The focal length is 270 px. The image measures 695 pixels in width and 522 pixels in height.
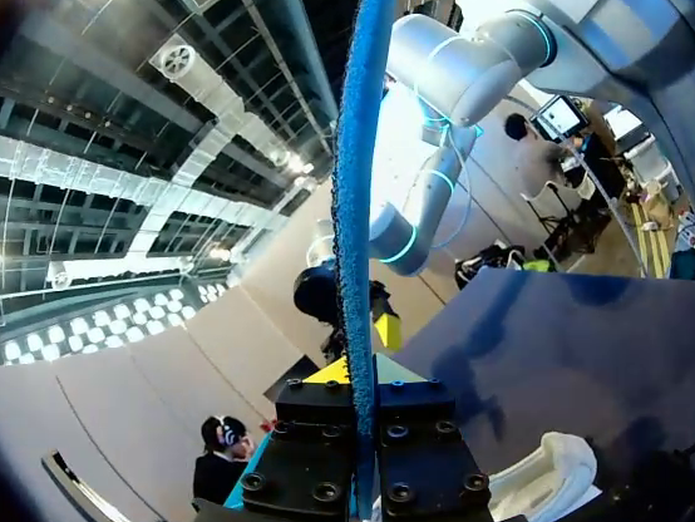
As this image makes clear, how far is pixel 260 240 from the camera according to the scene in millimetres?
7260

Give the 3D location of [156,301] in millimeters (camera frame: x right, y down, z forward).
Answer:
(-4862, 1055, 5393)

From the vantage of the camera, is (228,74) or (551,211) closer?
(551,211)

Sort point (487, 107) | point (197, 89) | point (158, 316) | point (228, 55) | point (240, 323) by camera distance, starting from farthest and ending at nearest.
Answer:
point (158, 316) → point (228, 55) → point (197, 89) → point (240, 323) → point (487, 107)

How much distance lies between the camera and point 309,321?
101.93 inches

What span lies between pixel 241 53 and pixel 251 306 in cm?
459.2

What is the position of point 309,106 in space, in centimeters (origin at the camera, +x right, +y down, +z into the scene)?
(-102.5, -387.9, 583.0)

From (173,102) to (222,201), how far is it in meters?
2.619

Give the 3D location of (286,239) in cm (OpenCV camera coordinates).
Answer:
(-59.5, -21.1, 254.2)

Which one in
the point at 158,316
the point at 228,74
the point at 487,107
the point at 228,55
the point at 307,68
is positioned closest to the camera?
the point at 487,107

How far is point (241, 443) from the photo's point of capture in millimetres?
933

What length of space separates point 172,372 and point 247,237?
5746mm

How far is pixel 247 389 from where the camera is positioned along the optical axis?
2.207 m

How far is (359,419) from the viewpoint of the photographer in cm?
7.3

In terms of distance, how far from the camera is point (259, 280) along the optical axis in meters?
2.680

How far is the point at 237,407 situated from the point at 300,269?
1477 millimetres

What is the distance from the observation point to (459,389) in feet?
1.576

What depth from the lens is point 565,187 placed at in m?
1.330

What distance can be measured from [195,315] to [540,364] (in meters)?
2.728

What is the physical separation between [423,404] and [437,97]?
0.357 meters

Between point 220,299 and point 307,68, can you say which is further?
point 307,68

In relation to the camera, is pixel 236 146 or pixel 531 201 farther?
pixel 236 146

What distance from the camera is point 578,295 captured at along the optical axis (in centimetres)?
36.3
